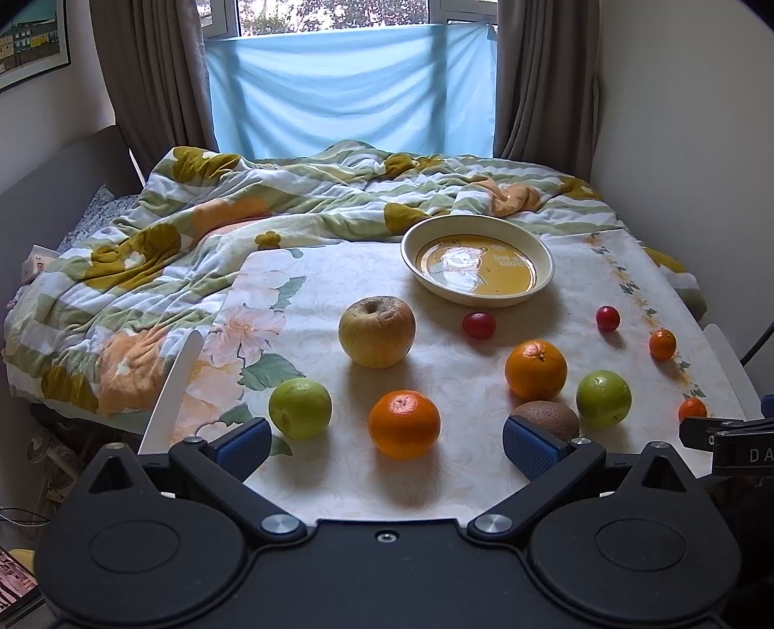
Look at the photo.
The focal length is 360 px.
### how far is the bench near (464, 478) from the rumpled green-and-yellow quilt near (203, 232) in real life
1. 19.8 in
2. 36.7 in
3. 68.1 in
2. 36.7 in

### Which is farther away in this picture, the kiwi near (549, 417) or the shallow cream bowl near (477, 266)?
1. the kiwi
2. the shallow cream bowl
2. the shallow cream bowl

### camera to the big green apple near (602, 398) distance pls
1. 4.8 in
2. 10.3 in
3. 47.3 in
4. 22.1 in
2. 10.3 in

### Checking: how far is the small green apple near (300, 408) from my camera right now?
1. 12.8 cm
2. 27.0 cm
2. 27.0 cm

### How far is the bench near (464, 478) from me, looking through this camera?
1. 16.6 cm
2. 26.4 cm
2. 26.4 cm

